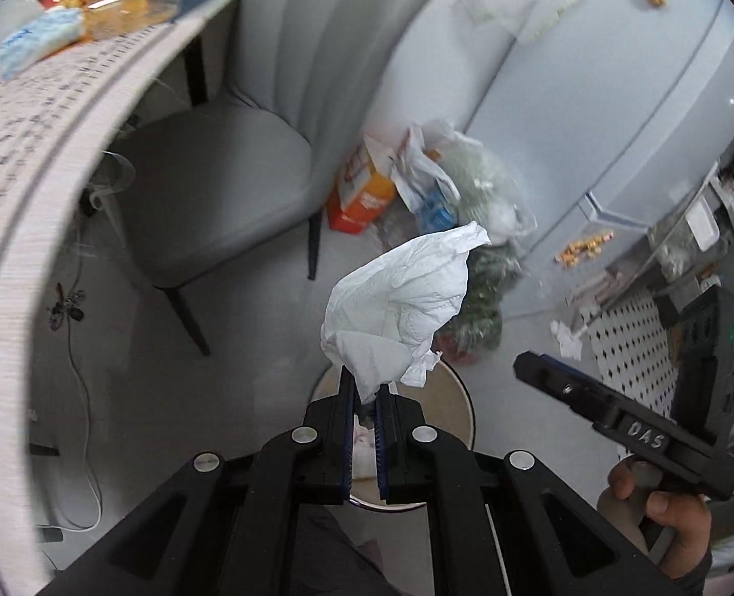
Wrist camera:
<question>Determine the additional camera distance of the point at (478, 118) over the point at (124, 122). Use cm.</question>
<answer>73.0 cm more distance.</answer>
<question>I need to know if the point at (375, 48) is closer than 68 cm to the camera.</question>
<answer>yes</answer>
<question>the depth at the point at (526, 375), in cm?</question>
<answer>About 16.3 cm from the camera.</answer>
<question>What is the depth separation between the point at (411, 430) and the point at (456, 428), the farther of the two, in cm?</question>
<answer>Roughly 36.9 cm farther from the camera.</answer>
